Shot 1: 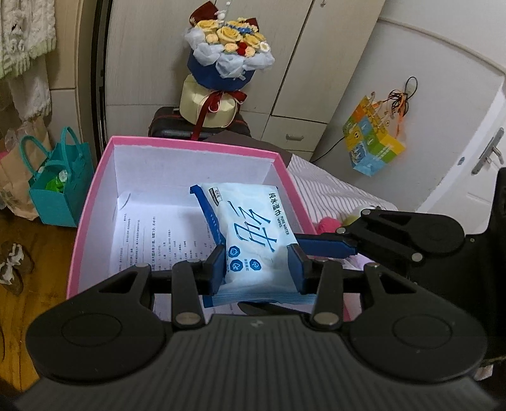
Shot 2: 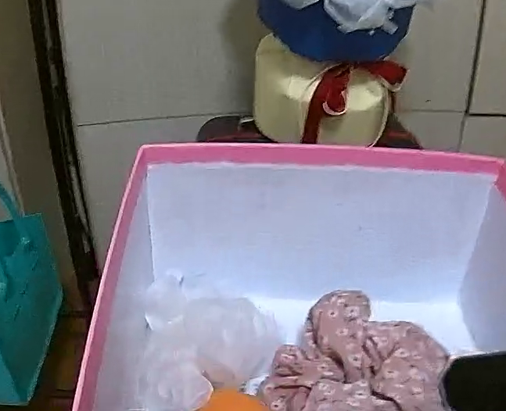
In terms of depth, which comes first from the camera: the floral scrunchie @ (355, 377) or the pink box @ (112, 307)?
the pink box
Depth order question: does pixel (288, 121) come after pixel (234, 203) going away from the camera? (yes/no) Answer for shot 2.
yes
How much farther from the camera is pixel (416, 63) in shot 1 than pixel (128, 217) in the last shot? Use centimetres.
38.4 cm
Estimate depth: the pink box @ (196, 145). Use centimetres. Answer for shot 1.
25.7 cm
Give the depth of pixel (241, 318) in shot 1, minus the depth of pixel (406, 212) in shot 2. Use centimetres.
-26.5 cm
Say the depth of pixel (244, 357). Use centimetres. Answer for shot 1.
4.6 cm
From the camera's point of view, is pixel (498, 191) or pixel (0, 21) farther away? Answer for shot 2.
pixel (0, 21)
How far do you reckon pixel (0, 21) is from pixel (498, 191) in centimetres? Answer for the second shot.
98.2 cm
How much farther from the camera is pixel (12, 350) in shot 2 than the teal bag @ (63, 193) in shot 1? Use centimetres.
24.8 cm
